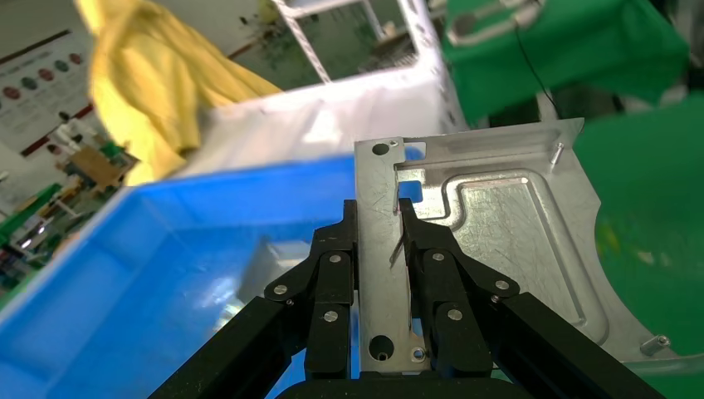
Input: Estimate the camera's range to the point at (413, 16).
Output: It's about 19.1 inches away.
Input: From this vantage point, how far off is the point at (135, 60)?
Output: Roughly 25.3 inches from the viewpoint.
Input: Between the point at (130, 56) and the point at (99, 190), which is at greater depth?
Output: The point at (99, 190) is more distant.
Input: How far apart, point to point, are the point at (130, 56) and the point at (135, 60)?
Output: About 0.5 inches apart.
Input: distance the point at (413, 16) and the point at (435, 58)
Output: It's about 2.6 inches.
